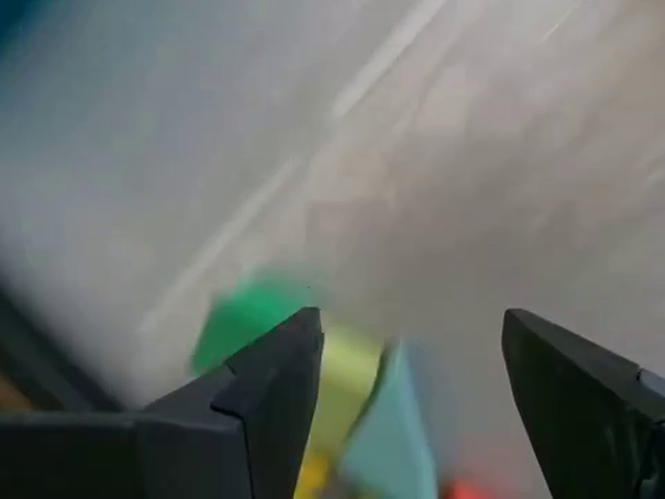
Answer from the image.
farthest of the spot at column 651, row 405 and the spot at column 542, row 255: spot at column 542, row 255
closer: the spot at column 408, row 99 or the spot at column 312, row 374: spot at column 312, row 374
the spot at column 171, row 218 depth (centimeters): 18.0
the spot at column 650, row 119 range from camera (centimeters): 14.1
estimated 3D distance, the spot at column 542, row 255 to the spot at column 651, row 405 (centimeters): 10.3
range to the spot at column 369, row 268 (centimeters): 16.8
